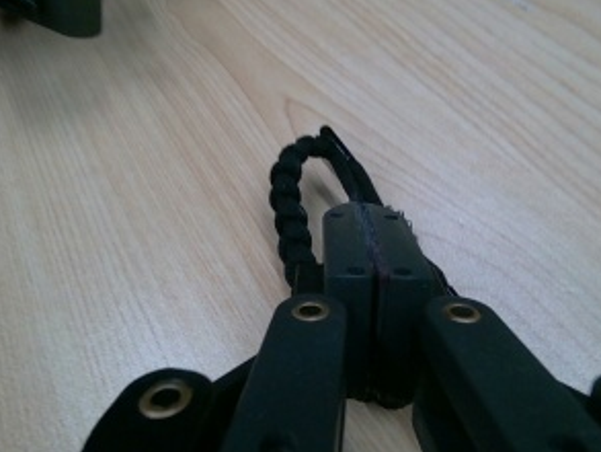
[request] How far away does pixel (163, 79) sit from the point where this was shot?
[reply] The camera is 19.4 cm from pixel (163, 79).
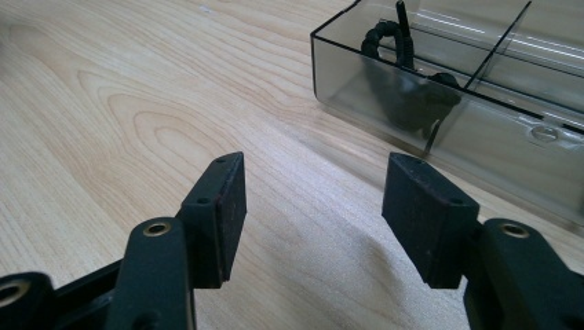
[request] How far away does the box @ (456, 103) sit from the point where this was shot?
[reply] The camera is 10.4 cm from the box @ (456, 103).
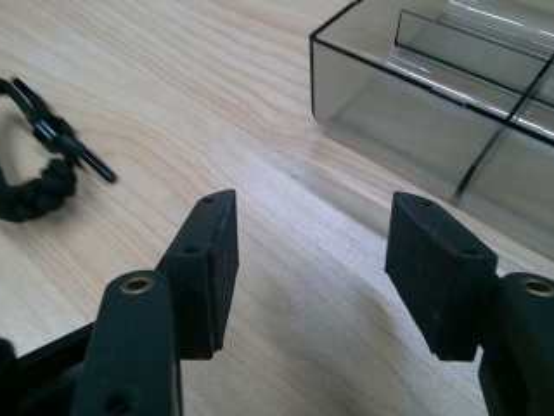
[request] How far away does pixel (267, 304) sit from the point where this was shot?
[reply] The camera is 11.9 cm from pixel (267, 304).
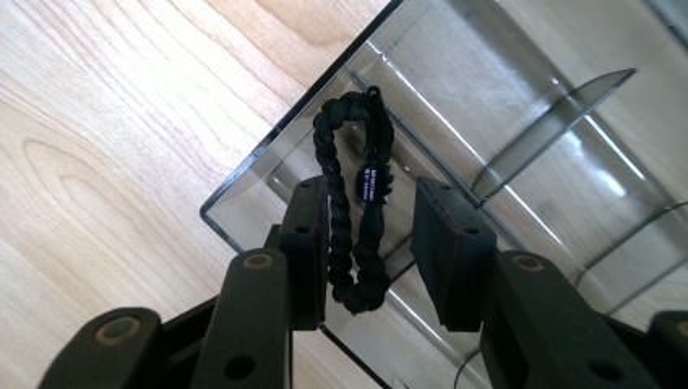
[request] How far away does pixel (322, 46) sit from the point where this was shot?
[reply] The camera is 13.4 cm from pixel (322, 46).
